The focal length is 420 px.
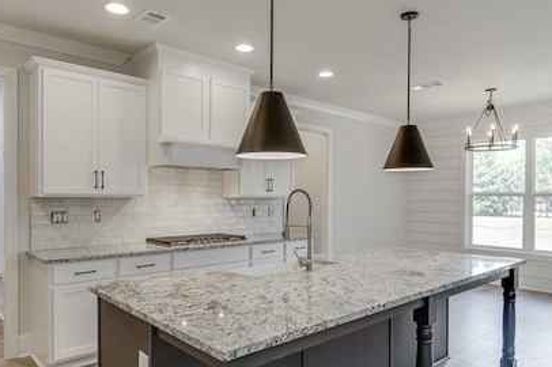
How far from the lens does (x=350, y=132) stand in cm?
641

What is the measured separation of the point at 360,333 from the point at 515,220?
4731mm

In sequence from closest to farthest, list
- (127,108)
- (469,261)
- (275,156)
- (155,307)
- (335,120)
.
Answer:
(155,307), (275,156), (469,261), (127,108), (335,120)

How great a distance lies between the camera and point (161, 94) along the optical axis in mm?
3757

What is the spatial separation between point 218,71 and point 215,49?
1.08ft

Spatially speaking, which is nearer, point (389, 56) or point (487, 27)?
point (487, 27)

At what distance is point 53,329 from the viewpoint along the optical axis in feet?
9.97

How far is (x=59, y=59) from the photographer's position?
11.9ft

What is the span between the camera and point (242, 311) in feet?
5.42

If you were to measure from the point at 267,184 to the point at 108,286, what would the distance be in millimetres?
3000

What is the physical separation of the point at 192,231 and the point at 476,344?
2.93m

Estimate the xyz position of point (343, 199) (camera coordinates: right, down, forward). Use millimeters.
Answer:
(976, 236, 6211)

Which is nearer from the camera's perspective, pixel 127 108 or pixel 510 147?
pixel 127 108

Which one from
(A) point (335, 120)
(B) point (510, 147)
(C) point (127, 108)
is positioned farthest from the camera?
(A) point (335, 120)

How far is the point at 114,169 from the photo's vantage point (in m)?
3.66

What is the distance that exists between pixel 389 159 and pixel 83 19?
8.22 ft

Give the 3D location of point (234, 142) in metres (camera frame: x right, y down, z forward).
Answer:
(-0.42, -0.41, 4.28)

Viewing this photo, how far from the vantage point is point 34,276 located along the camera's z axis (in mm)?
3396

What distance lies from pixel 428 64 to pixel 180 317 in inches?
147

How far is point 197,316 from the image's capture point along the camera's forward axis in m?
1.59

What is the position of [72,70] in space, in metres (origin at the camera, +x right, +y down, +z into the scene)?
(-1.64, -0.91, 3.41)

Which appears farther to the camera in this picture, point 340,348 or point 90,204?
point 90,204

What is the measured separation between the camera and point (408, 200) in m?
7.47
